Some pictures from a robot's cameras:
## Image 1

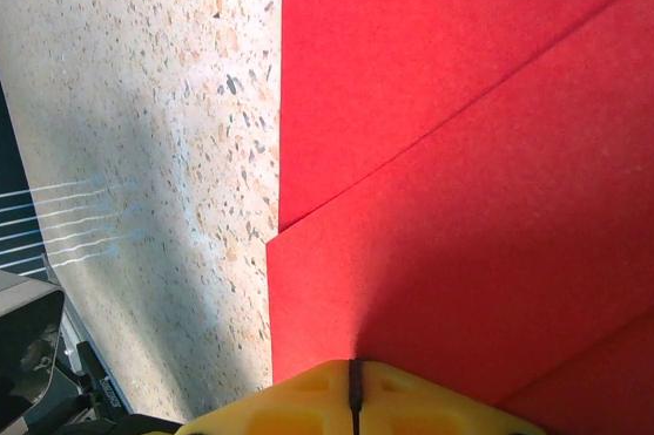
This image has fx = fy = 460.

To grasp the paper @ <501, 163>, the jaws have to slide right.
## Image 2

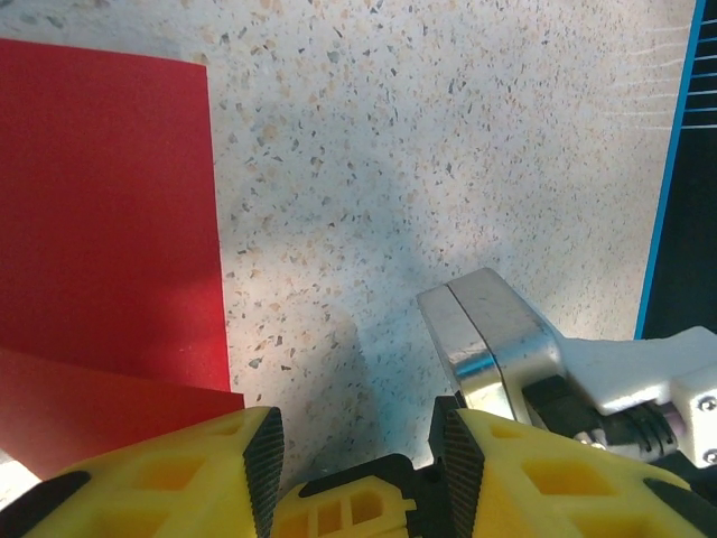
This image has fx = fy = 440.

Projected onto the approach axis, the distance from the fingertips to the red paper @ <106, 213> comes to 0.8 inches.
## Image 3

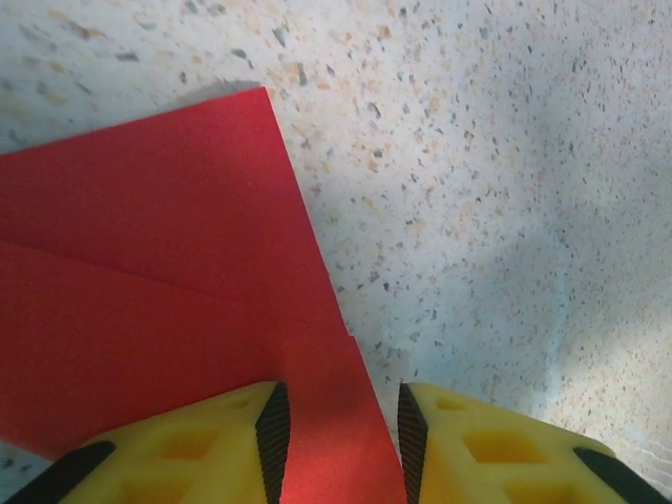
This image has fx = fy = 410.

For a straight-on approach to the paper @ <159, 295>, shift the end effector 1.3 inches to the left and 1.2 inches up.
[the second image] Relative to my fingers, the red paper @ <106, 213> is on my left.
